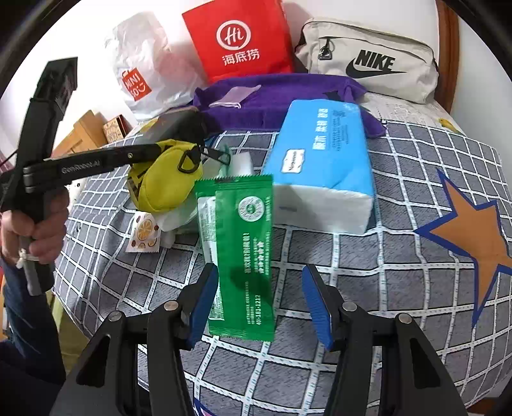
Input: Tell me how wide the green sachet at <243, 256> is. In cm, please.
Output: 5 centimeters
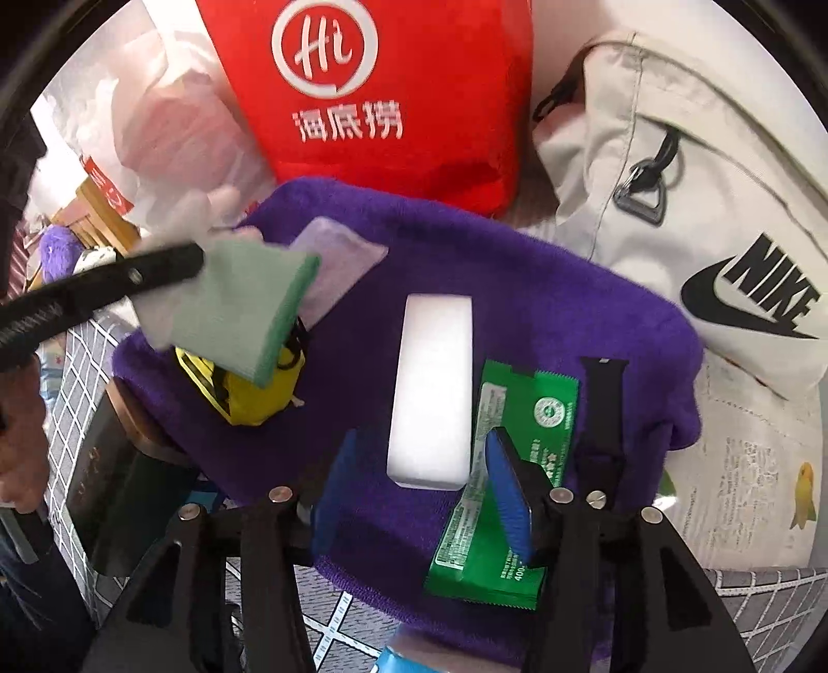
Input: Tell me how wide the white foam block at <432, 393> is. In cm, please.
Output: 3 centimeters
